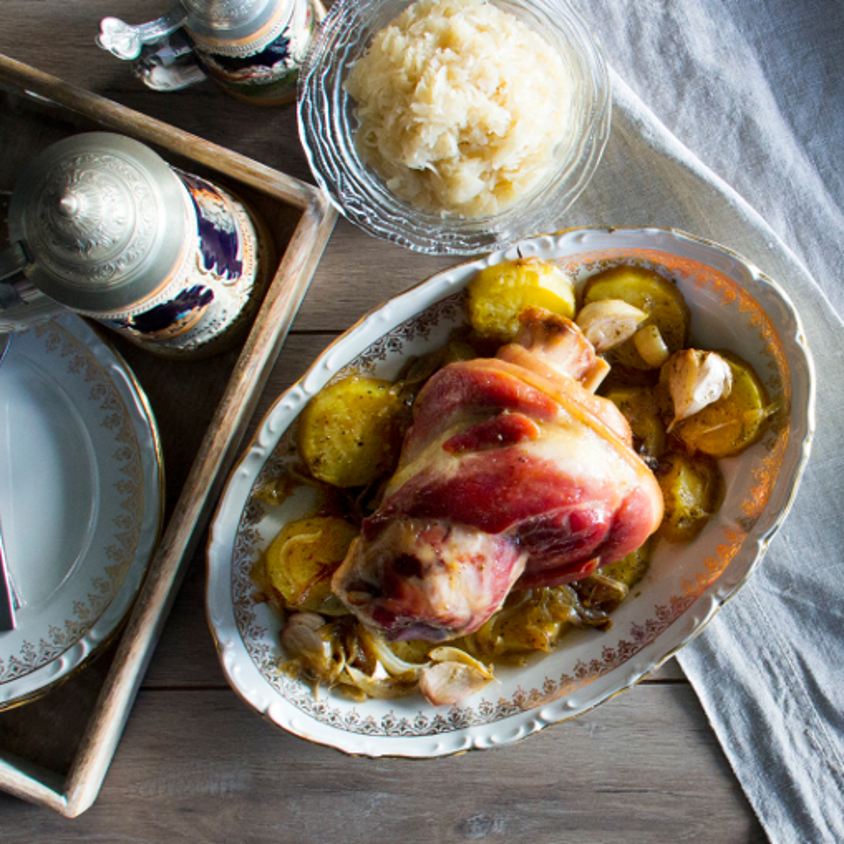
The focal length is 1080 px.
Q: Quick question, how long is the oval ceramic platter at pixel column 581, row 652?
A: About 0.356 m
Q: Quick question, how long is the roasted potato wedge at pixel column 516, row 295?
A: About 0.055 m
Q: Determine whether the oval ceramic platter at pixel column 581, row 652 is wider than 0.1 m.
A: Yes
Q: narrower than 0.02 m, the roasted garlic clove at pixel column 697, row 382?
A: No
Q: Determine the physical width of the pewter stein lid at pixel column 98, row 221.
A: About 0.083 m
